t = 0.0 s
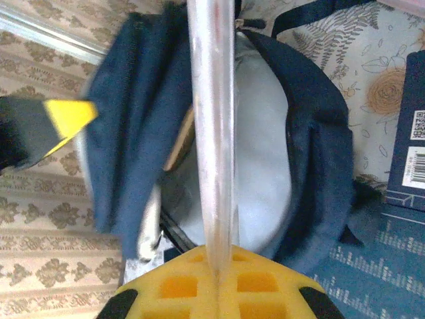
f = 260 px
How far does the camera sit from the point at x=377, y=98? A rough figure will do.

From the viewpoint of this photo, the point at x=377, y=98 is 10 in away.

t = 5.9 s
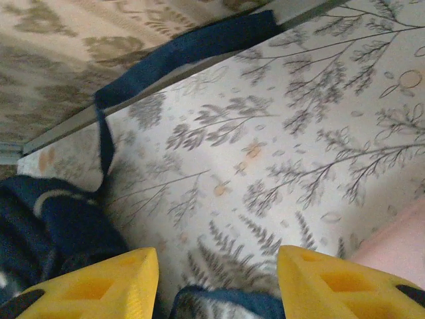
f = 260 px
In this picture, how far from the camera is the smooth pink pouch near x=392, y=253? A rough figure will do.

In this image, the depth of the smooth pink pouch near x=392, y=253 is roughly 5 in.

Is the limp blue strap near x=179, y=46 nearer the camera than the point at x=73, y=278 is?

No.

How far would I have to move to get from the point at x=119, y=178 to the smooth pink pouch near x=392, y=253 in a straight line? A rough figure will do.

The distance of the point at x=119, y=178 from the smooth pink pouch near x=392, y=253 is about 10 in.

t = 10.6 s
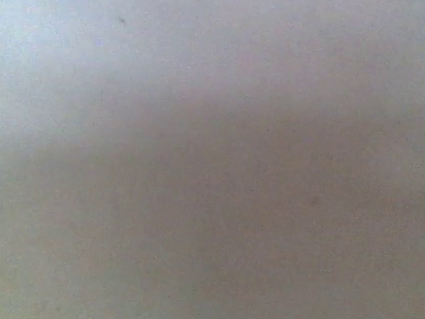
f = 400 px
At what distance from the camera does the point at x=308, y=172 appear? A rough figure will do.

In camera coordinates, the point at x=308, y=172 has a depth of 2 in.

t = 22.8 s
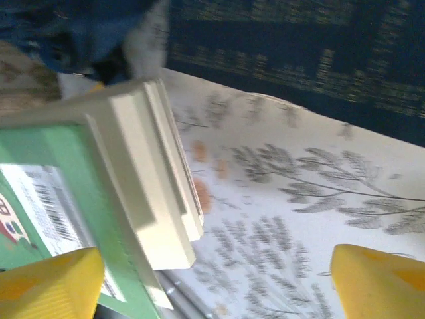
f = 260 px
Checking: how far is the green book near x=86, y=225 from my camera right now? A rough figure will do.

Seen from the camera, the green book near x=86, y=225 lies at a depth of 4 in.

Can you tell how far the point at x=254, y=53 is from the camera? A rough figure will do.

From the viewpoint of this photo, the point at x=254, y=53 is 5 in away.

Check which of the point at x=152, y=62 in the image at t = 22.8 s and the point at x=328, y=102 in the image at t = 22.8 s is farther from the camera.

Given the point at x=152, y=62 in the image at t = 22.8 s and the point at x=328, y=102 in the image at t = 22.8 s, the farther one from the lens is the point at x=152, y=62 in the image at t = 22.8 s.

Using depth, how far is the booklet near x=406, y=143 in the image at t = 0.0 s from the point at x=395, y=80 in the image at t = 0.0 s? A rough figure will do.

Taking depth into account, the booklet near x=406, y=143 in the image at t = 0.0 s and the point at x=395, y=80 in the image at t = 0.0 s are 3 in apart.

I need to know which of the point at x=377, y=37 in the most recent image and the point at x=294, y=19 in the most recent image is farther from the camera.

Between the point at x=377, y=37 in the most recent image and the point at x=294, y=19 in the most recent image, the greater distance from the camera belongs to the point at x=294, y=19 in the most recent image.

